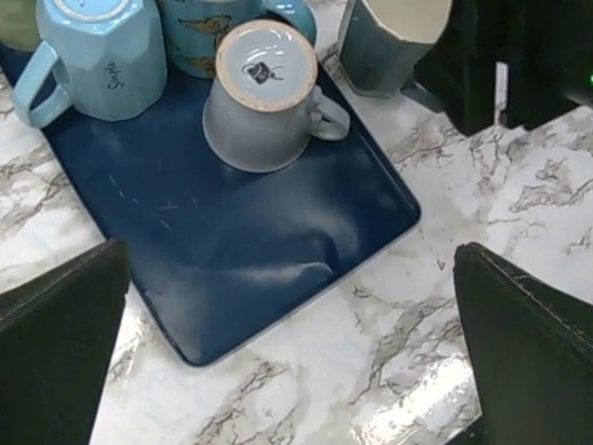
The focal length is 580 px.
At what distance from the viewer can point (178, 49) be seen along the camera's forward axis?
1.412ft

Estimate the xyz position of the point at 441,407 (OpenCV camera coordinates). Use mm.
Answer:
(107, 136, 432)

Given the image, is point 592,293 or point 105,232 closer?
point 105,232

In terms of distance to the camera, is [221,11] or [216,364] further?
[216,364]

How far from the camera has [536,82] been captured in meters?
0.291

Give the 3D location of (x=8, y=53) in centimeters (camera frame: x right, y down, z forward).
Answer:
(-22.3, -13.1, 44.5)

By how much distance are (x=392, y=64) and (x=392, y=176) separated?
0.096 metres

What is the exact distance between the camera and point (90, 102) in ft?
1.368

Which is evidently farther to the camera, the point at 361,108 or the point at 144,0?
the point at 361,108

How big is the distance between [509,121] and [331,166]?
0.180m

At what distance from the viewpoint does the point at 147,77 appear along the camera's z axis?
407mm

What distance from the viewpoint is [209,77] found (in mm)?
460

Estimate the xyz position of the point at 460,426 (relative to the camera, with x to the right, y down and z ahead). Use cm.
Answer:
(12.1, 15.0, 43.1)

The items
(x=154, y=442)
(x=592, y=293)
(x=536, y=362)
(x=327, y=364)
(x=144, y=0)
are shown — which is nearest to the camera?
(x=536, y=362)

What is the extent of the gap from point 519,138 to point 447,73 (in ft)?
0.619

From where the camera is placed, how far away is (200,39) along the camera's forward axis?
0.404 m

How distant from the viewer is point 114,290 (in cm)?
14.3

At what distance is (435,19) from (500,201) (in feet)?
0.537

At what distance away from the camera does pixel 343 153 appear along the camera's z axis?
0.465 m

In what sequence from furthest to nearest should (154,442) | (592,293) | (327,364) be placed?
(592,293), (327,364), (154,442)

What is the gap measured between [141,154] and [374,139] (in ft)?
0.599

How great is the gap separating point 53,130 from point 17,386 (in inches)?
14.83

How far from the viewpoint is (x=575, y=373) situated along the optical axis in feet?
0.268
